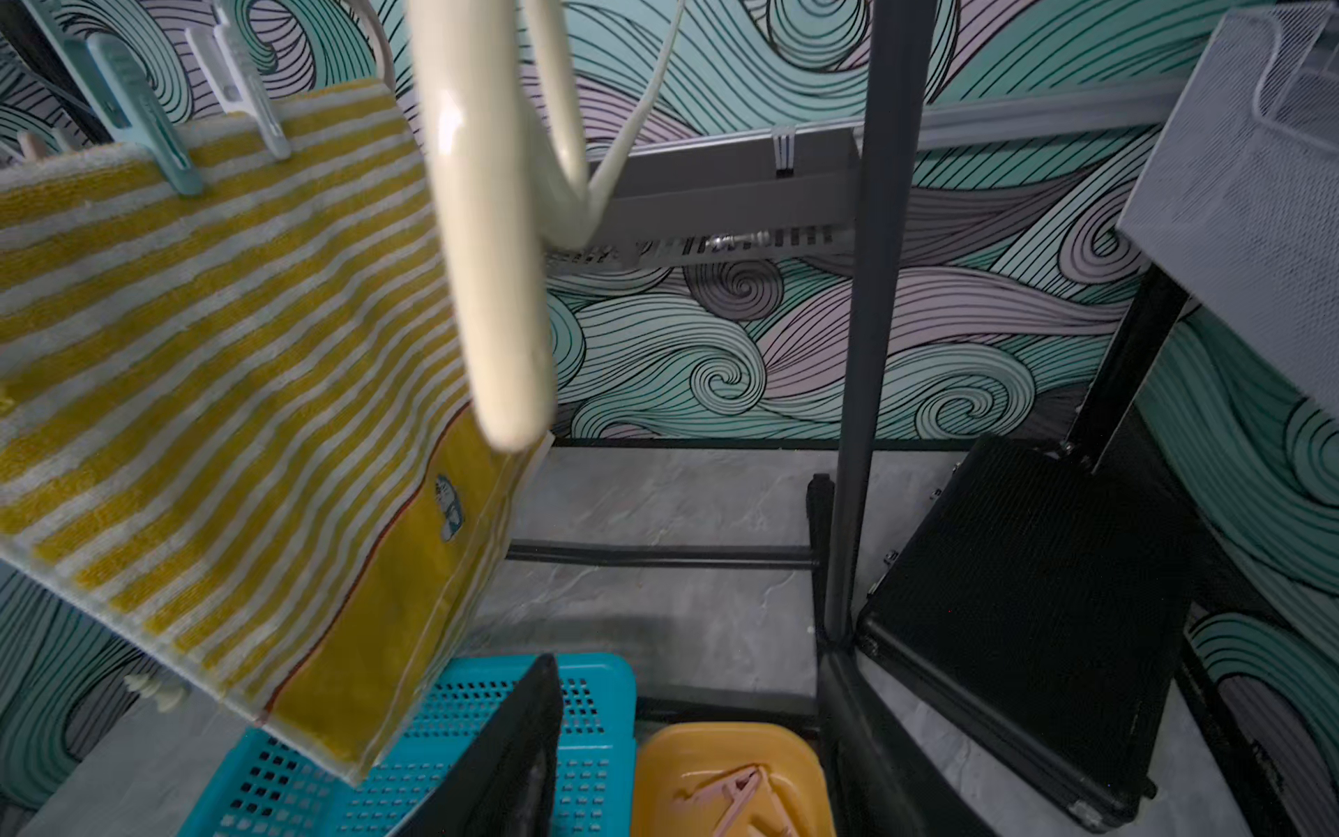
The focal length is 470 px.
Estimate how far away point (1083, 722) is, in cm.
36.6
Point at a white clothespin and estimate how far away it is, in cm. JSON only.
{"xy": [216, 44], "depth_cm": 24.4}
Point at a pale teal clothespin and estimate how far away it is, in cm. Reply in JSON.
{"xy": [132, 100], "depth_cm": 20.1}
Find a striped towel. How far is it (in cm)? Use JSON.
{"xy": [258, 489], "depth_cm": 24.1}
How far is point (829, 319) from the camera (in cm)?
60.7
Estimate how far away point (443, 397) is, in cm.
38.8
